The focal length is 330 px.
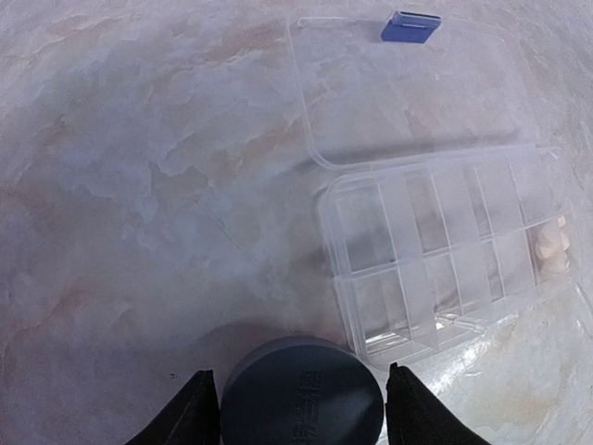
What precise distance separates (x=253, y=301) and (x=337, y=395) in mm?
43

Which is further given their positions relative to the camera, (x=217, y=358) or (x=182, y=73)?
(x=182, y=73)

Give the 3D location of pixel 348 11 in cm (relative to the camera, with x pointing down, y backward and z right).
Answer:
(-11.2, -14.8, 2.7)

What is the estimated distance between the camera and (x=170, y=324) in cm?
10.4

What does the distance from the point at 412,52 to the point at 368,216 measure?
3.74 inches

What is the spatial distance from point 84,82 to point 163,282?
101 mm

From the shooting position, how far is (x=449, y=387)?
0.111 metres

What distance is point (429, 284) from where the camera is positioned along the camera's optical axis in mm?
120

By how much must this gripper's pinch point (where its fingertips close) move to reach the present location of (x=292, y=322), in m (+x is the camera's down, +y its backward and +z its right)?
(-0.016, -0.016, -0.003)

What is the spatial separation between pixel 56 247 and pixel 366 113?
0.457ft

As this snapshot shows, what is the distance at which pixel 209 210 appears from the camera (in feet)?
0.378

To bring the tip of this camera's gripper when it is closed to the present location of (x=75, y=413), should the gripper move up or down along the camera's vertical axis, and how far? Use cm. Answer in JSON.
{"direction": "down", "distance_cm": 2.2}

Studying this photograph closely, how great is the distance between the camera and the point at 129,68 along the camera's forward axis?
0.124 metres

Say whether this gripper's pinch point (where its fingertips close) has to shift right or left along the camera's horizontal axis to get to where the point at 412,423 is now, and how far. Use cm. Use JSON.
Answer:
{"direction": "right", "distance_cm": 2.8}

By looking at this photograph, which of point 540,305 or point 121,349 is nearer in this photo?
point 121,349

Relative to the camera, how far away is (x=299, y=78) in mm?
133

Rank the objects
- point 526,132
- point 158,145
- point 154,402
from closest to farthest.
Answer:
point 154,402 → point 158,145 → point 526,132

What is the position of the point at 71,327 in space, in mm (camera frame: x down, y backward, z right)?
(39, -98, -84)

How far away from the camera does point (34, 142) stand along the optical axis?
0.364 ft

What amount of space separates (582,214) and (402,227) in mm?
129

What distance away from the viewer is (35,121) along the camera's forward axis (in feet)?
0.370

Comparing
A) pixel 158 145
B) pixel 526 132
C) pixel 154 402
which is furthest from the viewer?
pixel 526 132

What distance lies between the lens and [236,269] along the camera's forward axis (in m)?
0.112

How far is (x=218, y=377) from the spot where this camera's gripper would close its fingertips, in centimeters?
3.0

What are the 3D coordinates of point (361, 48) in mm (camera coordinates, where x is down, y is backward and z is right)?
(-85, -142, 31)

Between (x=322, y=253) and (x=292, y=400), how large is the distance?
52 millimetres
